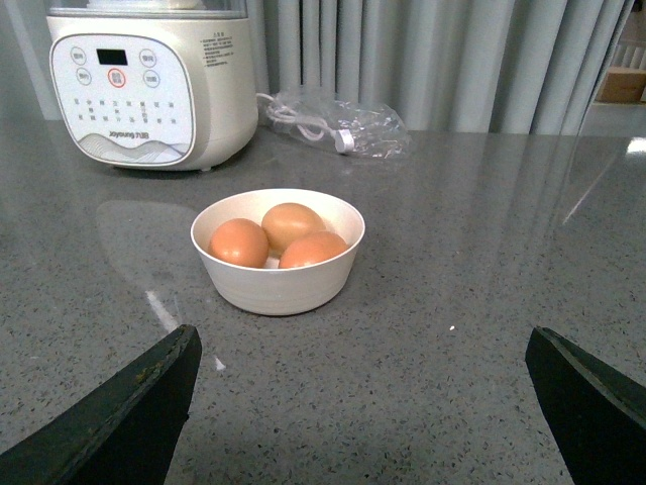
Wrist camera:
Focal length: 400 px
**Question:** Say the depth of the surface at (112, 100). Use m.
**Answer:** 0.41 meters

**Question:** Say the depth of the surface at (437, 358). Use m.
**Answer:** 0.24 meters

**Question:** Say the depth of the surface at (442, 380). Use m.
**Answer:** 0.22 meters

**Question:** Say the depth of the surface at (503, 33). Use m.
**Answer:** 0.61 meters

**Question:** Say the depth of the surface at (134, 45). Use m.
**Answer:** 0.39 meters

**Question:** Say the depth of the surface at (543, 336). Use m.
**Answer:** 0.09 meters

